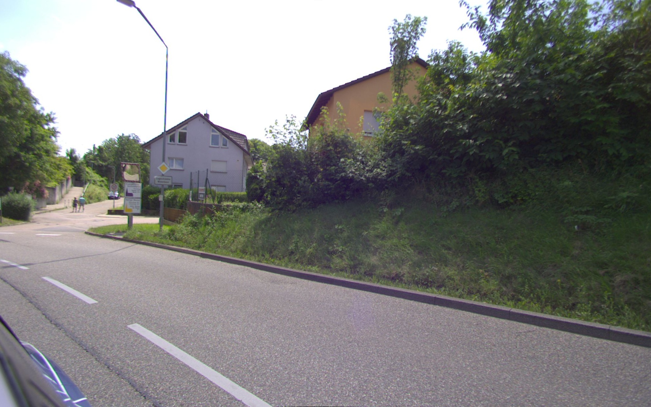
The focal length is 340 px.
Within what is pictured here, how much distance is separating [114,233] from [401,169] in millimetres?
12467

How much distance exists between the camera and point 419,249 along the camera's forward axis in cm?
690

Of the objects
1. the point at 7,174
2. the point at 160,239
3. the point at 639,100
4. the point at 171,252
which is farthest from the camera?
the point at 7,174

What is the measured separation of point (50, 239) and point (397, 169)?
1438 cm

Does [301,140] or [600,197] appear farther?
[301,140]

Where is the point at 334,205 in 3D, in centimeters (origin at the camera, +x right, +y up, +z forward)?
(42, -7, 976)

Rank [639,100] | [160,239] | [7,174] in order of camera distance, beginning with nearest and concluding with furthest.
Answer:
[639,100] < [160,239] < [7,174]

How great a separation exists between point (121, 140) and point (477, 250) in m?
88.9

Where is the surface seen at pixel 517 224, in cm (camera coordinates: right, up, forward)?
(369, -39, 633)

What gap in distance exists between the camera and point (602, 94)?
20.8ft

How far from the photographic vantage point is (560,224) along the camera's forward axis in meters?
5.92

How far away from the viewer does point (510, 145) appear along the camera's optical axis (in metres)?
6.70

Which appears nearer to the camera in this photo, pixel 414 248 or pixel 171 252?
pixel 414 248

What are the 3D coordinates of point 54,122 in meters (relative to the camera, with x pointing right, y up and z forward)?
(-31.69, 9.23, 40.29)

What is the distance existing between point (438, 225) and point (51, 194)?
175 ft

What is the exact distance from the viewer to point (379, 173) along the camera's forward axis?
9547mm

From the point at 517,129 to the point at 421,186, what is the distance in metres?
2.36

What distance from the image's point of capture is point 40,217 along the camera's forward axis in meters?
29.5

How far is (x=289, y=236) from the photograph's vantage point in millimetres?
9458

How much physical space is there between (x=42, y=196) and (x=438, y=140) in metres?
44.5

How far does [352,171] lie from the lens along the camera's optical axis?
8891 mm

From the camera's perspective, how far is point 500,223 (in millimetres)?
6500

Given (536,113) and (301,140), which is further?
(301,140)
